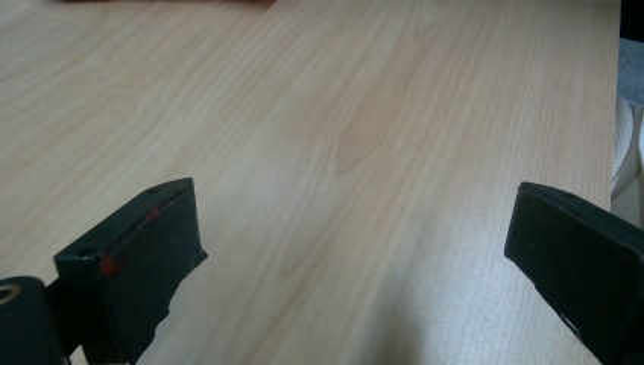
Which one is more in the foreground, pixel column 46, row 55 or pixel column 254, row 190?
pixel column 254, row 190

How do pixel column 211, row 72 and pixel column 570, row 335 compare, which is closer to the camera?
pixel column 570, row 335

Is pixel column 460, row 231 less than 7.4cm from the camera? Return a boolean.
false

